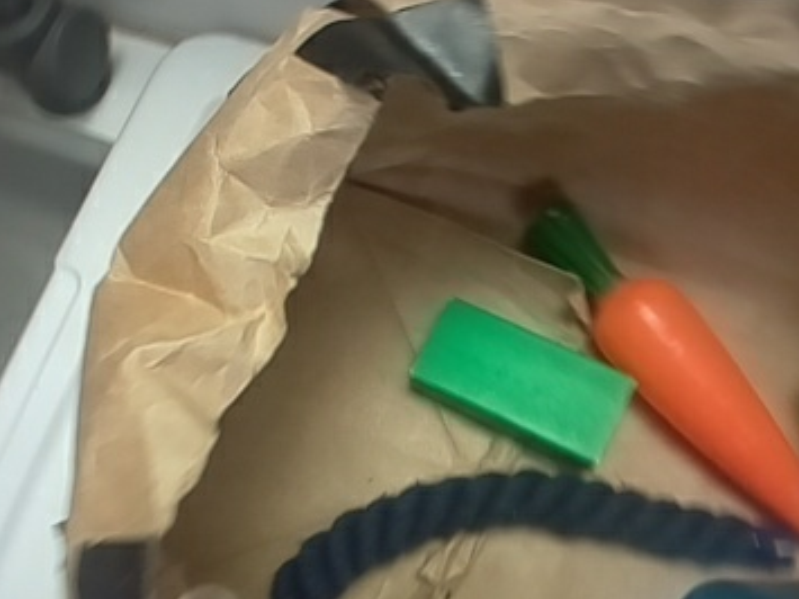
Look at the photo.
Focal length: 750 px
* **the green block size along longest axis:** 5.9 cm
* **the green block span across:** 3.0 cm
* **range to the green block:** 21.9 cm
